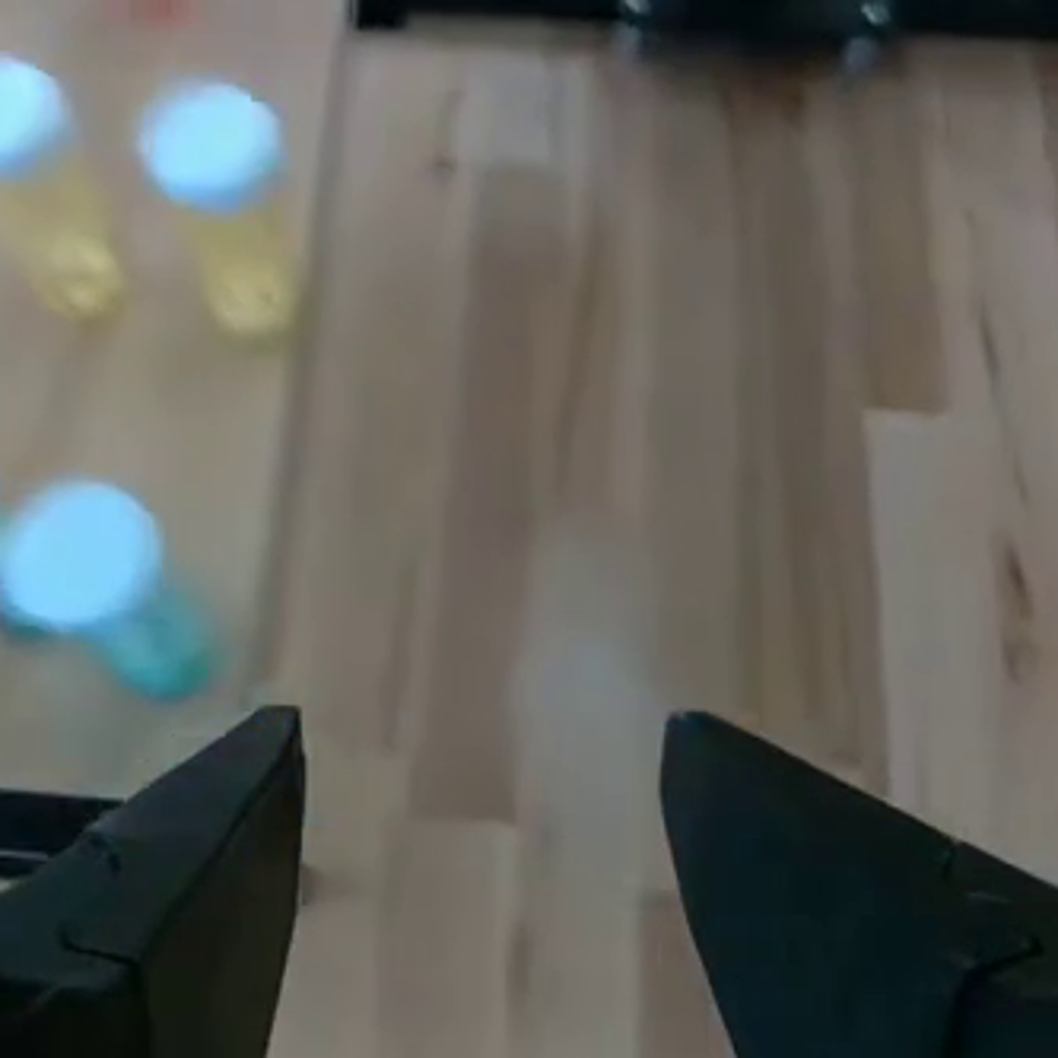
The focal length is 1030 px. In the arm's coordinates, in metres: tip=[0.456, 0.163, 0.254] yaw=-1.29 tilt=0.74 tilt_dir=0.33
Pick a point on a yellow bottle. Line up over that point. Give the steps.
Yellow bottle: at (208, 141)
Going straight down, the gripper lands at: (483, 923)
Error right in the image ≈ -0.052 m
Error up in the image ≈ 0.135 m
Image right, in the arm's axes = (cos(yaw), sin(yaw)) = (cos(-1.29), sin(-1.29)) = (0.277, -0.961)
Image up, in the arm's axes = (-sin(yaw), cos(yaw)) = (0.961, 0.277)
Move = error right × image right + error up × image up = -0.052 × (0.277, -0.961) + 0.135 × (0.961, 0.277) = (0.115, 0.087) m
Goal = tip + move = (0.456, 0.163) + (0.115, 0.087) = (0.571, 0.250) m
Length of the move = √(0.115² + 0.087²) = 0.144 m
Lined up to begin with (within 0.02 m)? 0.144 ≥ 0.02, so no
